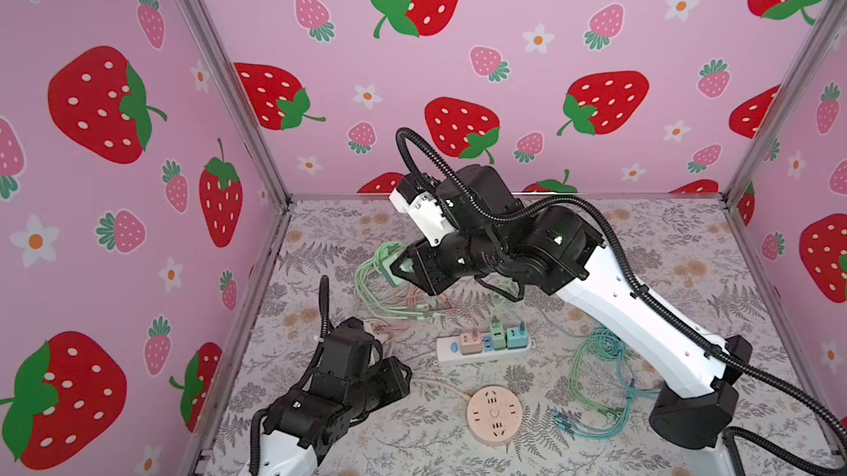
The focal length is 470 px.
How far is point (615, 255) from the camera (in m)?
0.489
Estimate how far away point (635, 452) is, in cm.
83.9
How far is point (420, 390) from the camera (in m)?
0.915
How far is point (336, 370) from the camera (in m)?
0.613
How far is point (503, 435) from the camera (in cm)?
83.2
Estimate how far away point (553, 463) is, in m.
0.829
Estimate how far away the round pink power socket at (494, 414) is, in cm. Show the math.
Actual size ≈ 9.6 cm
Endpoints: (494, 386), (494, 442)
Size in the image = 442 − 386 = 56 px
Distance = focal length × actual size / size in the image = 470 × 9.6 / 56 = 80.6 cm
